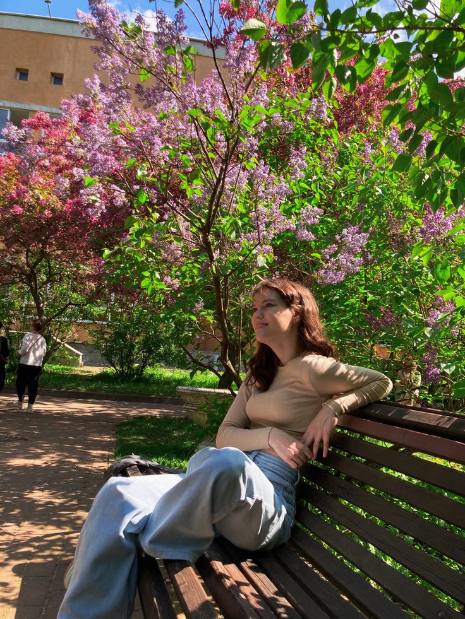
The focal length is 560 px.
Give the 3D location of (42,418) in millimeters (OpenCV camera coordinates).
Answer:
(-3105, 1777, 9227)

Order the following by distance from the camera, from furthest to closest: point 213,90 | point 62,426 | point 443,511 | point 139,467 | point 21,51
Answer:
point 21,51
point 62,426
point 213,90
point 139,467
point 443,511

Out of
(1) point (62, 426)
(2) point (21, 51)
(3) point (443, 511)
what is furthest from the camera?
(2) point (21, 51)

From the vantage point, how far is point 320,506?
2383 mm

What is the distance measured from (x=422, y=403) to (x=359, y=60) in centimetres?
377

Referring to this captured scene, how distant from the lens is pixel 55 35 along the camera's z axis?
992 inches

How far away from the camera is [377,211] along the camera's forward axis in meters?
4.65

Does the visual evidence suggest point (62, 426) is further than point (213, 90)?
Yes

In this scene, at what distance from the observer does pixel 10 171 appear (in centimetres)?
1251

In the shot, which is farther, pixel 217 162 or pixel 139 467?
pixel 217 162

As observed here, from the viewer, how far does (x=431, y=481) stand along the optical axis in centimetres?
177

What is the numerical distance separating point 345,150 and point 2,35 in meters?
24.5

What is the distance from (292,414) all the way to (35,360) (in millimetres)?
8411

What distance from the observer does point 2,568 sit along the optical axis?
3.33 metres

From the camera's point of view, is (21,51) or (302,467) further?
(21,51)

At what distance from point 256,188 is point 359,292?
1.39 m

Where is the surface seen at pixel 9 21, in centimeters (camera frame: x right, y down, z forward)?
(-994, -1289, 2519)

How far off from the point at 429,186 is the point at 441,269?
0.89 meters

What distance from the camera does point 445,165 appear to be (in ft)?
9.97

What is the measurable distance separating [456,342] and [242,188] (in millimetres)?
2076

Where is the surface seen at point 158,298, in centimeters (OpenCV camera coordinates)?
(-65, -10, 497)

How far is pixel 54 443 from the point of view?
23.8ft

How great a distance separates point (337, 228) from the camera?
554cm
